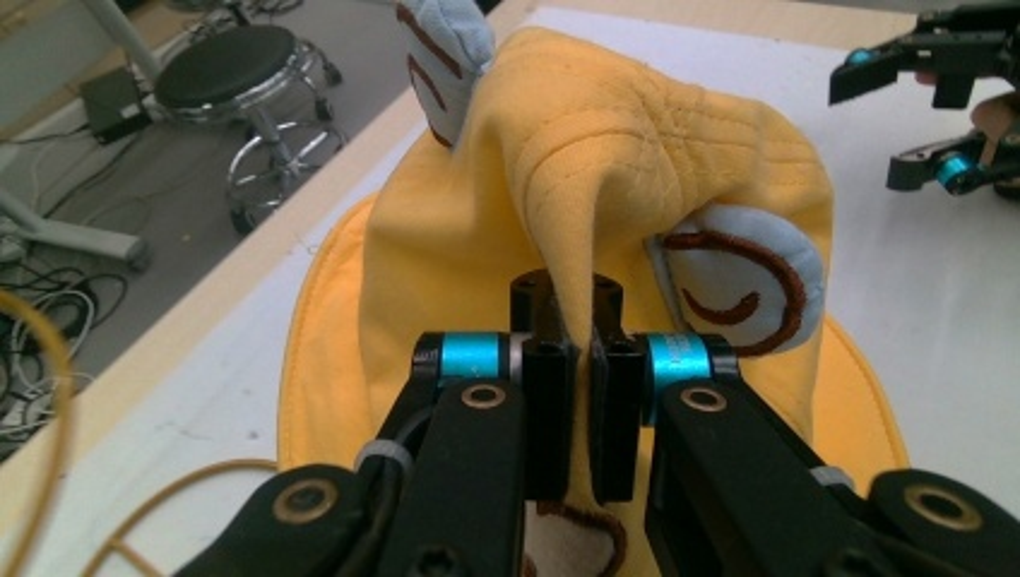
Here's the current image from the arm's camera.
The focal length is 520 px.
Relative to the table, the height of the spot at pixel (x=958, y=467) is 0.0cm.
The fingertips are 18.9cm off the table.
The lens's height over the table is 28.3cm.
